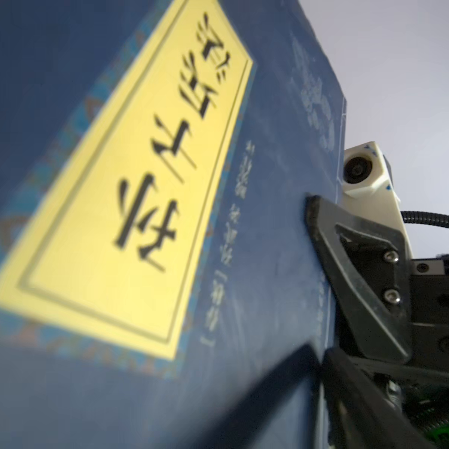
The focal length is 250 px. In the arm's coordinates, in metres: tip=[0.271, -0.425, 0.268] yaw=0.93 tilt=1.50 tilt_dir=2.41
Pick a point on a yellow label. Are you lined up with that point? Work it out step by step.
Yellow label: at (97, 270)
Going straight down, the gripper lands at: (228, 366)
Offset right in the image ≈ -0.064 m
Offset up in the image ≈ -0.018 m (measured in the arm's xy plane; from this camera angle, the point appears above the landing spot)
Image right, in the arm's axes = (cos(yaw), sin(yaw)) = (cos(0.93), sin(0.93)) = (0.598, 0.802)
Image up, in the arm's axes = (-sin(yaw), cos(yaw)) = (-0.802, 0.598)
Move = offset right · image right + offset up · image up = -0.064 · (0.598, 0.802) + (-0.018) · (-0.802, 0.598) = (-0.024, -0.062) m
New position = tip + move = (0.271, -0.425) + (-0.024, -0.062) = (0.247, -0.487) m
Length of the move = √((-0.024)² + (-0.062)²) = 0.066 m
Lined up (within 0.02 m)? 0.066 ≥ 0.02, so no
